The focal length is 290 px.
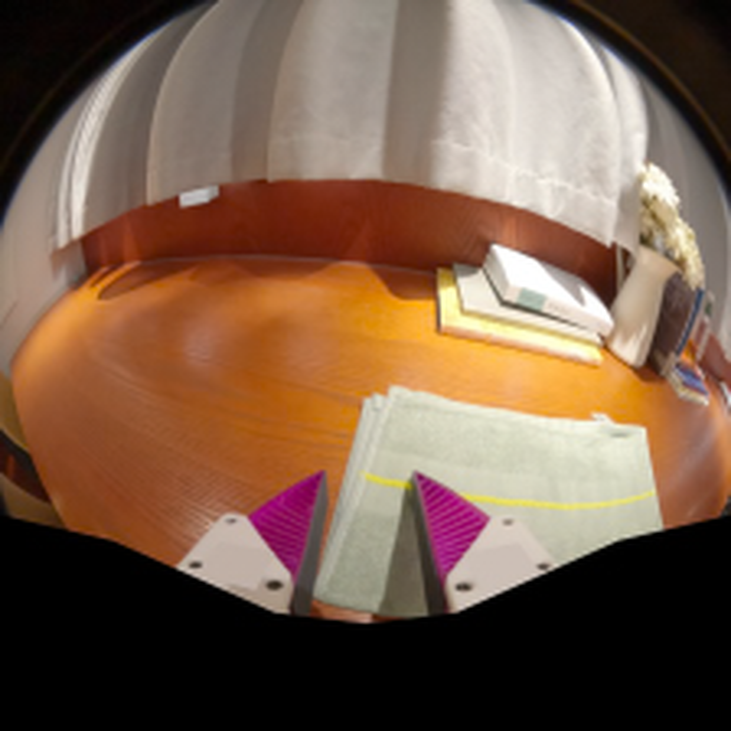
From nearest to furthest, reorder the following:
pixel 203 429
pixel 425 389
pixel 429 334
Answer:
pixel 203 429 < pixel 425 389 < pixel 429 334

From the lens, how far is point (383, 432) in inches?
9.08

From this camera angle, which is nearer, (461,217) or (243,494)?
(243,494)

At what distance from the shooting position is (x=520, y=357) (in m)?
0.331

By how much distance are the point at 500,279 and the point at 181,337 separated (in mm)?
460

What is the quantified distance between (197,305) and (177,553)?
1.237 ft

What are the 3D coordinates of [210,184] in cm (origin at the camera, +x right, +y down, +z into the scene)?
(-29.3, -34.0, 39.6)

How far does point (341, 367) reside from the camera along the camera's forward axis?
0.992 feet

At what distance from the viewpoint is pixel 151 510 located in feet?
0.509

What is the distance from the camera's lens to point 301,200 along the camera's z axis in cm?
47.0

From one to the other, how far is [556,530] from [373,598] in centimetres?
14.5

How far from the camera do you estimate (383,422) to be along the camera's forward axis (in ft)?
0.779

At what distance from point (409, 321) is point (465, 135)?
0.262m

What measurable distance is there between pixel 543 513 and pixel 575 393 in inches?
7.40

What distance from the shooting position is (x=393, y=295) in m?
0.434

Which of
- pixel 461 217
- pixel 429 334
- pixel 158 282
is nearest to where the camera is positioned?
pixel 429 334

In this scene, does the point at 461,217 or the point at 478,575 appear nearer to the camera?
the point at 478,575

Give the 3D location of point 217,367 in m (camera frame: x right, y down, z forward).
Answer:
(-0.167, 0.003, 0.291)

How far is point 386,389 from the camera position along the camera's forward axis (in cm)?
28.0

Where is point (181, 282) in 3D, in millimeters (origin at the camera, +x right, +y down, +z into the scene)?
(-374, -166, 471)

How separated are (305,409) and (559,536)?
0.816 feet

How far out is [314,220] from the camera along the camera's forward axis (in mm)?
491

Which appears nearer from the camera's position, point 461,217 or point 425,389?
point 425,389
